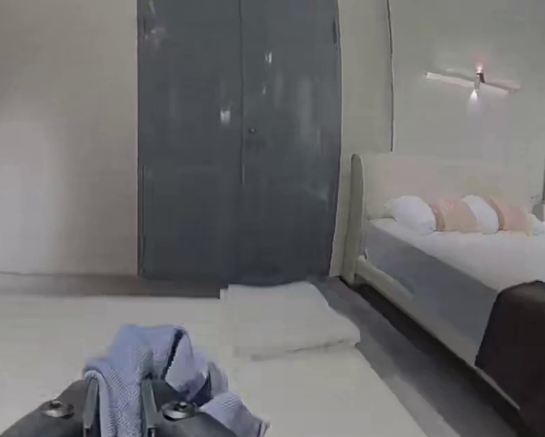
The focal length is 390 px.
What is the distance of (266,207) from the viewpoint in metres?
2.805

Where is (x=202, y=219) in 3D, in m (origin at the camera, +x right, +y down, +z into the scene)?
(-0.482, 0.007, 2.698)

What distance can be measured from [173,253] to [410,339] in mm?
1656

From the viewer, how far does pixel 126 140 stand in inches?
96.38

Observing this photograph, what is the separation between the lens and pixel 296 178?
9.267 ft

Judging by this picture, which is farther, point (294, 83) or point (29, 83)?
point (294, 83)

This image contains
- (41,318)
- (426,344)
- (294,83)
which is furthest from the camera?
(294,83)

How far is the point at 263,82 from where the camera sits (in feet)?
8.654

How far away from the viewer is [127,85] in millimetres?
2385

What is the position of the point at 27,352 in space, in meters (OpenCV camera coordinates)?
(-0.520, 0.309, 0.710)

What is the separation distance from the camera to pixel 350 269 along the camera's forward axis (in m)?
2.902

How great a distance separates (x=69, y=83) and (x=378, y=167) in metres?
2.209

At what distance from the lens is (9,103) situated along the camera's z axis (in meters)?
2.155

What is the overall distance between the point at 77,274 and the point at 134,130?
1114mm

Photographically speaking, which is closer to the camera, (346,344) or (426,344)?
(346,344)

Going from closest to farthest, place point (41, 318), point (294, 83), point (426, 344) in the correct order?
point (41, 318), point (426, 344), point (294, 83)

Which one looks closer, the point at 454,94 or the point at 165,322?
the point at 165,322

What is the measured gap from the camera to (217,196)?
8.835ft

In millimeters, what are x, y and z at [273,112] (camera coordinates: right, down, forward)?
(31, -729, 2695)

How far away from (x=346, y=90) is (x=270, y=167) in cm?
80.8

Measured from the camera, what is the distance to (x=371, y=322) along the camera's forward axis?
7.754 ft

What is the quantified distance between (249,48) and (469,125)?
1.964m

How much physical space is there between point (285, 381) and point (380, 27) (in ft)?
9.207
